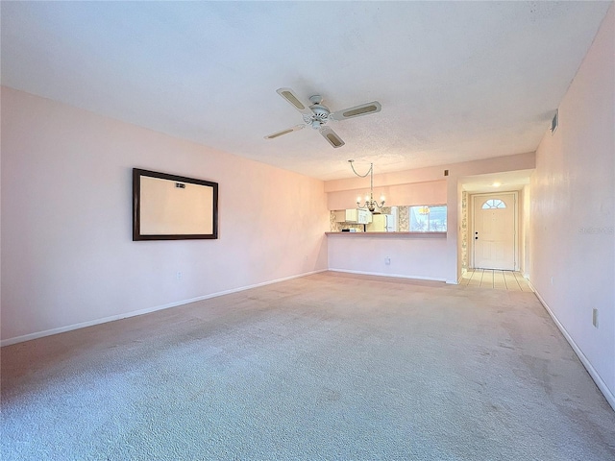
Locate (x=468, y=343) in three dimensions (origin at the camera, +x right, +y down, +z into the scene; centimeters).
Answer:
(150, 105, 249)

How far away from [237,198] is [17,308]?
118 inches

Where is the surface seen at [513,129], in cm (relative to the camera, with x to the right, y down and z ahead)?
(272, -134, 353)

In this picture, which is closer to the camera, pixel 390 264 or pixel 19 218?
pixel 19 218

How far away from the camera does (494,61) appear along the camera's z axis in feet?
7.02

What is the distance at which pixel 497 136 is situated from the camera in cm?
380

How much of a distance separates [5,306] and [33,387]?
1273mm

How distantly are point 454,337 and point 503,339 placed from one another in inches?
17.5

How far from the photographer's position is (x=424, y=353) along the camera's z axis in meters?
2.29

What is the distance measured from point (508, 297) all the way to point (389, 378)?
11.4 feet

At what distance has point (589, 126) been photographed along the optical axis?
2020 millimetres

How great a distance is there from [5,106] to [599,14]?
188 inches

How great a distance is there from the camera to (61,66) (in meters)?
2.23

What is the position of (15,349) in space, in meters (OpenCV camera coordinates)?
(-2.66, 1.08, 2.44)

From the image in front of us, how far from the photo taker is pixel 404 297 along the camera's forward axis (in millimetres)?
4230

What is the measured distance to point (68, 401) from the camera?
1664 millimetres

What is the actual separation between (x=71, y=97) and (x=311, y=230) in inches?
191

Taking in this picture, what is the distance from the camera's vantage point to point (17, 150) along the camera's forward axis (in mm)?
2600

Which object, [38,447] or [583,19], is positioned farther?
[583,19]

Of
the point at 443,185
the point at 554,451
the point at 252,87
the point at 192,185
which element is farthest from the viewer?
the point at 443,185

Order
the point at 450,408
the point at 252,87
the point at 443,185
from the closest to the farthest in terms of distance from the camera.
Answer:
the point at 450,408 → the point at 252,87 → the point at 443,185

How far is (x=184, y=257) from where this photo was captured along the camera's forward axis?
397 centimetres

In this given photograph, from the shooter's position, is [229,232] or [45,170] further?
[229,232]
